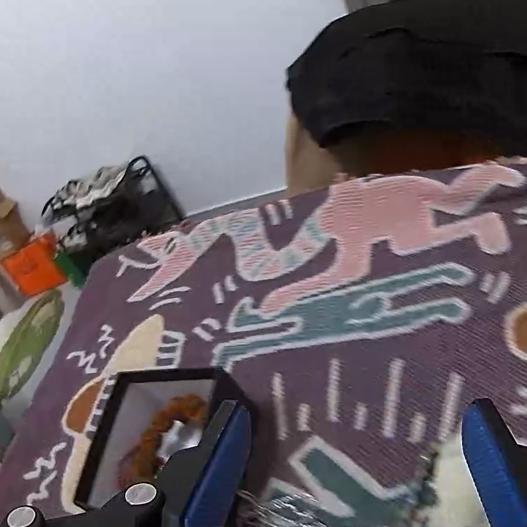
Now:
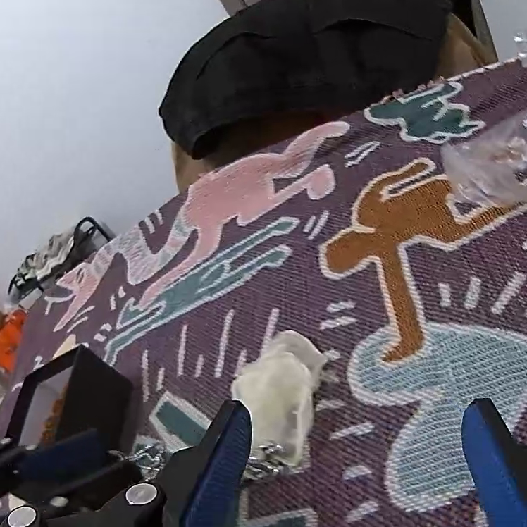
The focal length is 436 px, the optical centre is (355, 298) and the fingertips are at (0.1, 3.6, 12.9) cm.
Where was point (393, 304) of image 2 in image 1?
out of view
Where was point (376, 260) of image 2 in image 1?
out of view
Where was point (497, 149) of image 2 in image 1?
out of view
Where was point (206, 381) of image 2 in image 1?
[373, 438]
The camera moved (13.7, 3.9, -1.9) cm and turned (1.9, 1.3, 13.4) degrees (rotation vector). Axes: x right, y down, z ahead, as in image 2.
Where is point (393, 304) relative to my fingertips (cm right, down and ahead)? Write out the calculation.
Match in image 1: out of view, so can't triangulate
Estimated depth ≈ 27.5 cm
Right of the camera = (x - centre x) × depth / focal length = (393 - 355) × 27.5 / 436 = 2.4 cm
Down from the camera = (y - centre y) × depth / focal length = (304 - 298) × 27.5 / 436 = 0.4 cm
Offset = (right, down, depth) - fingertips = (2.4, 0.4, 27.5) - (0.1, 3.6, 12.9) = (2.3, -3.2, 14.6) cm
Would closing now pinch that exact spot? no
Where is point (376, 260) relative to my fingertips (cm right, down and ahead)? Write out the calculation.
Match in image 1: out of view, so can't triangulate
Estimated depth ≈ 30.7 cm
Right of the camera = (x - centre x) × depth / focal length = (376 - 355) × 30.7 / 436 = 1.5 cm
Down from the camera = (y - centre y) × depth / focal length = (260 - 298) × 30.7 / 436 = -2.7 cm
Offset = (right, down, depth) - fingertips = (1.5, -2.7, 30.7) - (0.1, 3.6, 12.9) = (1.4, -6.3, 17.8) cm
Would closing now pinch that exact spot? no
